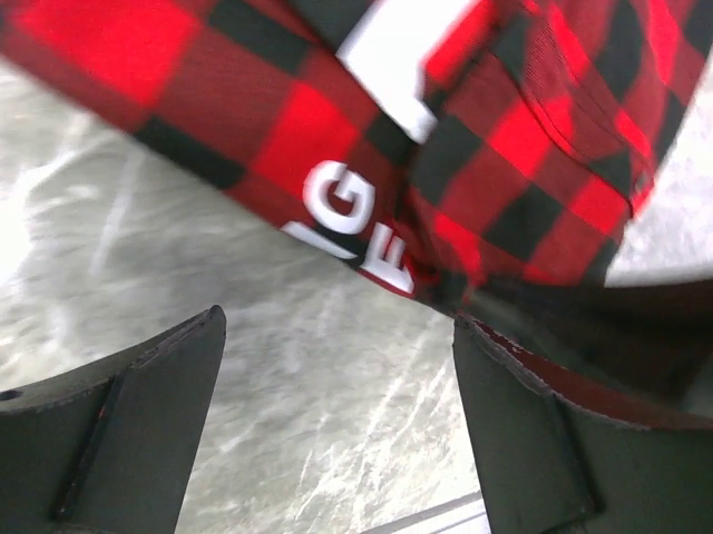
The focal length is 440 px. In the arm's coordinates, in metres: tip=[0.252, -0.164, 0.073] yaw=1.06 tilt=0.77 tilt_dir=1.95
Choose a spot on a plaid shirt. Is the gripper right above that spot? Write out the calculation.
Plaid shirt: at (447, 144)
Going straight down, the gripper lands at: (272, 271)
Gap right in the picture ≈ 0.073 m
Gap up in the picture ≈ 0.057 m
Picture right, in the arm's axes = (cos(yaw), sin(yaw)) = (cos(1.06), sin(1.06)) = (0.489, 0.872)
Picture up, in the arm's axes = (-sin(yaw), cos(yaw)) = (-0.872, 0.489)
Move = gap right · picture right + gap up · picture up = 0.073 · (0.489, 0.872) + 0.057 · (-0.872, 0.489) = (-0.014, 0.092) m
Goal = tip + move = (0.252, -0.164) + (-0.014, 0.092) = (0.238, -0.072) m
Length of the move = √((-0.014)² + 0.092²) = 0.093 m
Lined up (within 0.02 m)? 0.093 ≥ 0.02, so no
